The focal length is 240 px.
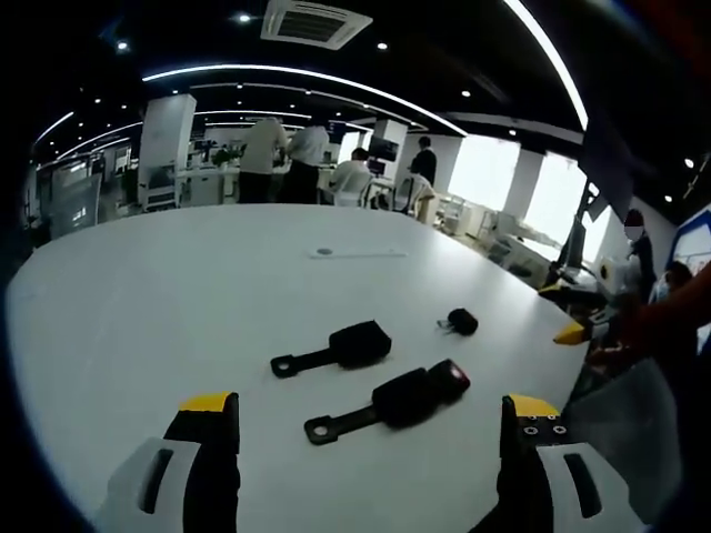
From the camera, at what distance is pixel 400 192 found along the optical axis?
2.91 metres

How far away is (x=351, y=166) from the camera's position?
7.753 ft

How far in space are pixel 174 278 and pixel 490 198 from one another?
4.88m

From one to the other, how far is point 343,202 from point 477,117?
3.57 m

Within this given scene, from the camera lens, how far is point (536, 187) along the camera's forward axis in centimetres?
317.2

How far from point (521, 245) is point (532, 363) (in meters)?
1.91

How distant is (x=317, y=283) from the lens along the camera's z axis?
45.1 centimetres

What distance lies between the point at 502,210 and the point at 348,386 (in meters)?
4.63

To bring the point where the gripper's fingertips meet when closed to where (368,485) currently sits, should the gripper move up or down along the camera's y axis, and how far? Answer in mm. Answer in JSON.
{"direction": "down", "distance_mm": 128}

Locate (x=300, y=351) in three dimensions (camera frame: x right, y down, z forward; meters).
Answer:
(-0.086, 0.090, 0.293)

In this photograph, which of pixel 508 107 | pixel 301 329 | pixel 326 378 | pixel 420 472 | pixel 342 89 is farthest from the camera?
pixel 342 89

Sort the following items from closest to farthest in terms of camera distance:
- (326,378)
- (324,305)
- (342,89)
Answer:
1. (326,378)
2. (324,305)
3. (342,89)

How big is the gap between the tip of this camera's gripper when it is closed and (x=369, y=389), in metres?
0.16

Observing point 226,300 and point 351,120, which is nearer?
point 226,300

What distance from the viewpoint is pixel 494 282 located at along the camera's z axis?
662 millimetres

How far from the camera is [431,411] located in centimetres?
24.5

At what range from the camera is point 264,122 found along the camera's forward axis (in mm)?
1957

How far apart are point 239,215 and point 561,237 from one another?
4.36 m

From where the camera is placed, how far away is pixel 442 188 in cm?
488.9

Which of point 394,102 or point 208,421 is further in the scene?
point 394,102

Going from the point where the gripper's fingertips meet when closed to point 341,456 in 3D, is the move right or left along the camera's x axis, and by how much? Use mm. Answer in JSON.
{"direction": "left", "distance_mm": 27}

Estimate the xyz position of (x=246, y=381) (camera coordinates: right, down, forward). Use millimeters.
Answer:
(-138, 114, 230)

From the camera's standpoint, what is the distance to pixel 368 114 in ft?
16.77

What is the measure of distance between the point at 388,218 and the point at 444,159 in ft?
15.57

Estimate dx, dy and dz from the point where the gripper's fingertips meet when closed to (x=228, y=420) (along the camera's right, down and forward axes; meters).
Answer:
(-0.058, -0.004, -0.045)

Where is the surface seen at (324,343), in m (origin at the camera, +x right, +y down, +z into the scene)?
(-0.057, 0.085, 0.316)

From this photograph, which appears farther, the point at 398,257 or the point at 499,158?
the point at 499,158
